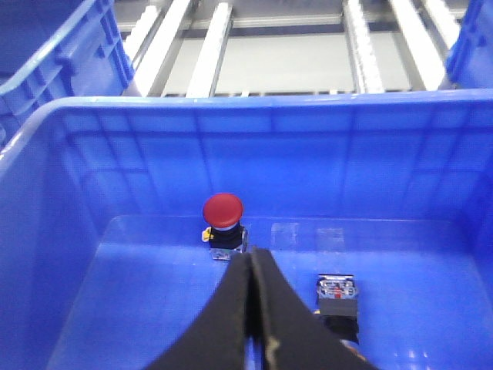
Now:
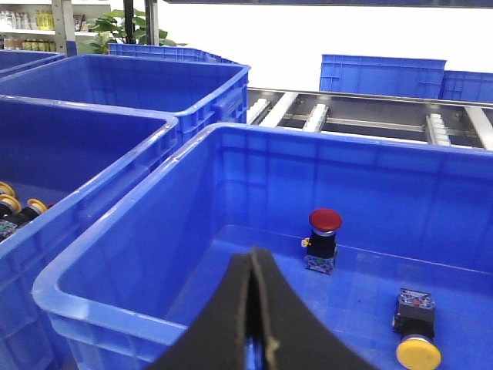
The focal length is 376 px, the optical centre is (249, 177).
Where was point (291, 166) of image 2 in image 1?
[170, 145]
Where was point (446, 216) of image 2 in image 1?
[365, 174]
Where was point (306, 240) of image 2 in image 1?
[208, 230]
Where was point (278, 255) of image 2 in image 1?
[181, 248]
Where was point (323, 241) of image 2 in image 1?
[224, 235]
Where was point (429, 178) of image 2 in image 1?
[340, 137]
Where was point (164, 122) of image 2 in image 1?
out of view
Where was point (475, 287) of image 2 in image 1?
[402, 241]
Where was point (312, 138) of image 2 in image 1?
[185, 109]
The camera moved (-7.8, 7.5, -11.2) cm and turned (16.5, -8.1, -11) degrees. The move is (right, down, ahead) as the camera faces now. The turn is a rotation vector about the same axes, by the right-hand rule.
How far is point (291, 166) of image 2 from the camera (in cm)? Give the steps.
Same point in image 1: (170, 145)
Lens distortion: small
Corrected for the turn = (170, 145) rotated by (-16.5, 8.1, 11) degrees = (221, 244)
Disparity in y = 244 - 166 = 78 px
Pixels from centre = 244 - 177 = 67 px
Depth = (focal length * move down - pixels from centre * move ahead) / disparity = (376 * 7.5 - 67 * (-11.2)) / 78 = (2820 - (-750.4)) / 78 = 3570.4 / 78 = 45.8 cm
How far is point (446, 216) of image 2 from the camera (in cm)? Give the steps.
Same point in image 1: (365, 174)
Lens distortion: small
Corrected for the turn = (365, 174) rotated by (-16.5, 8.1, 11) degrees = (421, 319)
Disparity in y = 319 - 216 = 103 px
Pixels from centre = 319 - 177 = 142 px
Depth = (focal length * move down - pixels from centre * move ahead) / disparity = (376 * 7.5 - 142 * (-11.2)) / 103 = (2820 - (-1590.4)) / 103 = 4410.4 / 103 = 42.8 cm
